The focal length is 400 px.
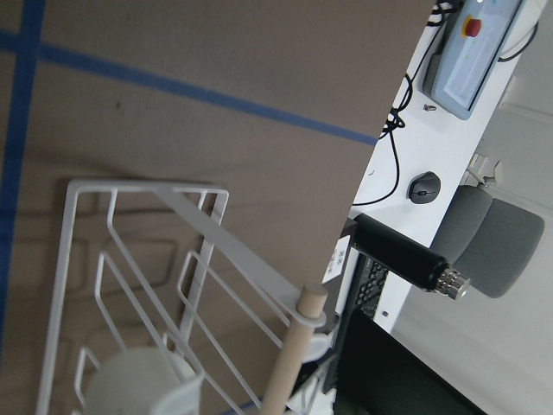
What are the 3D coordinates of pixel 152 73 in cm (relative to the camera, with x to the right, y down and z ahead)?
(-8.6, -9.1, 27.5)

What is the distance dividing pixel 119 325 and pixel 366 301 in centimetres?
71.3

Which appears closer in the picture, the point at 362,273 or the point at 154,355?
the point at 154,355

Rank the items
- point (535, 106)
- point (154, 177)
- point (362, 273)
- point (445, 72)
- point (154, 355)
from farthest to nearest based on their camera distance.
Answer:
point (535, 106) > point (362, 273) > point (445, 72) > point (154, 177) > point (154, 355)

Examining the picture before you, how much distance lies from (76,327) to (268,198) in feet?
0.682

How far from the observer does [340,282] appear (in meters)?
0.703

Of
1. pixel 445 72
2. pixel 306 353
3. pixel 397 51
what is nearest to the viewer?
pixel 306 353

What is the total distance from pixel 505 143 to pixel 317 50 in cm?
213.4

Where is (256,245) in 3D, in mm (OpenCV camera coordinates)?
(-23, 42, 436)

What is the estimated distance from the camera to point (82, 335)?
1.073ft

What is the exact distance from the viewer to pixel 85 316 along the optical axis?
32.1 centimetres

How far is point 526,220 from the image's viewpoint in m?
1.832

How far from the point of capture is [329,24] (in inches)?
14.47

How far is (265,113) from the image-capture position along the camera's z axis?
14.26 inches

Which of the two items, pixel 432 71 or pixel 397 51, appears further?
pixel 432 71

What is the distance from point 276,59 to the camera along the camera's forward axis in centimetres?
34.3

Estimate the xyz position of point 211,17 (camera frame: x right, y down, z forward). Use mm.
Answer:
(-47, -135, 286)

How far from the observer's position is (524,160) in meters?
2.082

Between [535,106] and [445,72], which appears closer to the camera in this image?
[445,72]

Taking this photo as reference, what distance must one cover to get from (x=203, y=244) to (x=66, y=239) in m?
0.124

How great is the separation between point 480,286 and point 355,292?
1224 mm

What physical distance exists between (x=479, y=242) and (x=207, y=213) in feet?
6.114

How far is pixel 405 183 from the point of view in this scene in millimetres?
871
